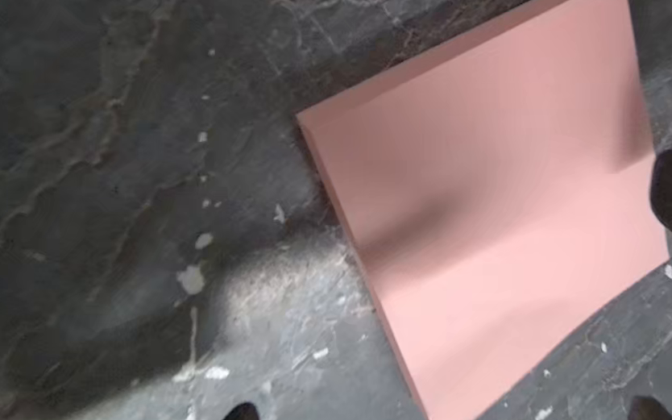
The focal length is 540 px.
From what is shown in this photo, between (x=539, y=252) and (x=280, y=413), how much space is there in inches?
2.59

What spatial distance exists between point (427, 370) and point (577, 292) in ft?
0.143

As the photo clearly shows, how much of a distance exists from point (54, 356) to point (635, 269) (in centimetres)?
13.2

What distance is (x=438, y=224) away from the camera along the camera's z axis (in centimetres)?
11.0

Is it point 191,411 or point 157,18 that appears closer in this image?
point 157,18

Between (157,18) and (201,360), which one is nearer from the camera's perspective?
(157,18)

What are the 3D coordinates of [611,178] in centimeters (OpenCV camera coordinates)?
(6.8, -0.7, 12.2)

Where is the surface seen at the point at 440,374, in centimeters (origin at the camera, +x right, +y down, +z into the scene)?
(2.5, 3.5, 12.8)

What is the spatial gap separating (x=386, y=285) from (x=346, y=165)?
0.086 feet

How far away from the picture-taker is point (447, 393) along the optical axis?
0.132 m

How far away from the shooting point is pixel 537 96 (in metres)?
0.107

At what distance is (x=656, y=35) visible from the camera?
127 millimetres

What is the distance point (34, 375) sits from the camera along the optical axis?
0.106 metres

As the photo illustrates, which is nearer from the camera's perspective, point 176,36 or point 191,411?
point 176,36

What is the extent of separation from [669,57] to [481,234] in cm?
7.6

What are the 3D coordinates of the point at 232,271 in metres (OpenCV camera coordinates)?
(-0.018, 0.010, 0.112)

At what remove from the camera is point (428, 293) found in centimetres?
11.7

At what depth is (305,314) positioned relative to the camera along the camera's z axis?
0.120 m

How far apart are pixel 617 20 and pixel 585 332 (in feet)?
0.292

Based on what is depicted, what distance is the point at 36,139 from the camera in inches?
3.67

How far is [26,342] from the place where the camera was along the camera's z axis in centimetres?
10.4
